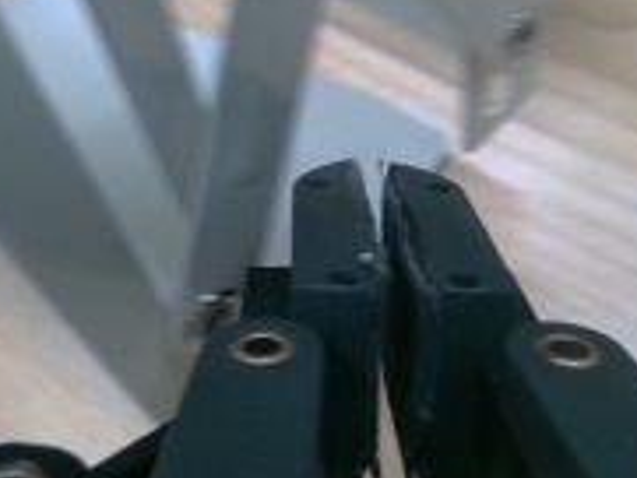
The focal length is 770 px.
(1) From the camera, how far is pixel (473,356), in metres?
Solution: Somewhere near 0.079 metres.
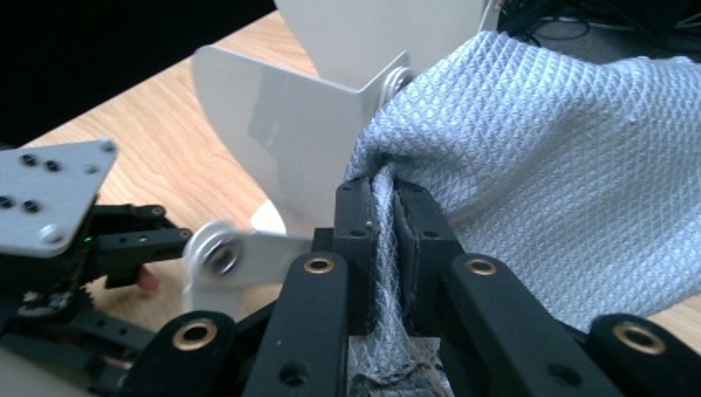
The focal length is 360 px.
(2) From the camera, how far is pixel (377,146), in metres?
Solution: Somewhere near 0.097 metres.
